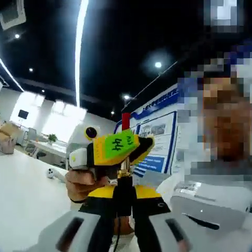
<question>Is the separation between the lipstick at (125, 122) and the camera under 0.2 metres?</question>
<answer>Yes.</answer>
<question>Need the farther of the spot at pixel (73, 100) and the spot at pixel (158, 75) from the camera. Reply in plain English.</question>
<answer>The spot at pixel (73, 100), it's more distant.</answer>
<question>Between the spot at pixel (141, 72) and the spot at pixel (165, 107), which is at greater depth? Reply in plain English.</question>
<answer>The spot at pixel (141, 72) lies farther out.</answer>
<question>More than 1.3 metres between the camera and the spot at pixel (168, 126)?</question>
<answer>Yes.</answer>
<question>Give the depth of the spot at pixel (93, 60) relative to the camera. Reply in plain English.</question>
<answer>I'd estimate 2.38 metres.</answer>
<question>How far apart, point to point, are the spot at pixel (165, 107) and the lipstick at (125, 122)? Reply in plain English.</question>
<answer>I'd say 2.28 metres.</answer>
